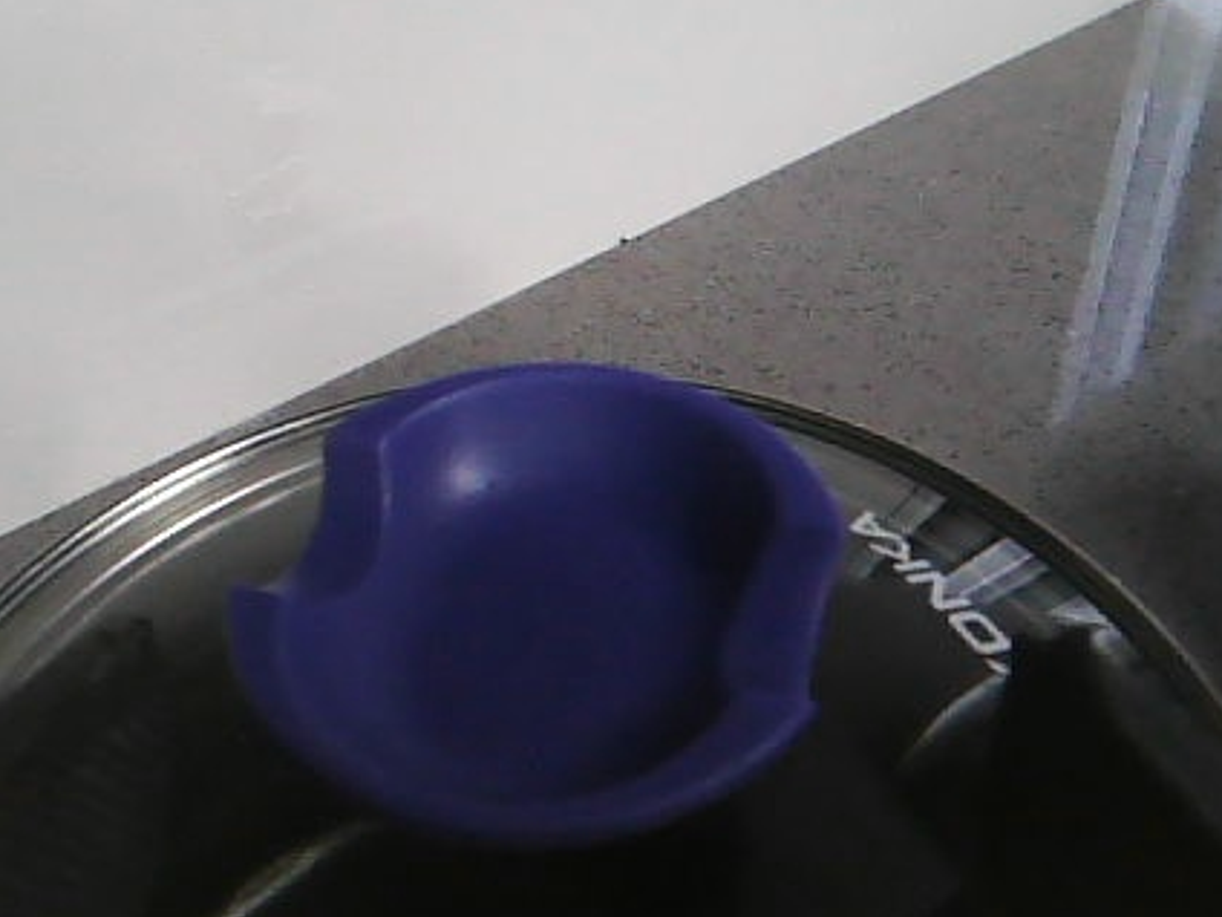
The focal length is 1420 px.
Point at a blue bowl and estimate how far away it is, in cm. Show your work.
Location: (543, 630)
Edge pixels: (305, 558), (815, 653)
Apparent size = √((815 - 305)² + (653 - 558)²) = 519 px
Physical size ≈ 5.2 cm
Distance = focal length × physical size / apparent size = 1420 × 5.2 / 519 = 14.2 cm
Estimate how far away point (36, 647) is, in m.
0.194
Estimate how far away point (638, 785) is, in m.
0.117
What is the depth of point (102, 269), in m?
0.397
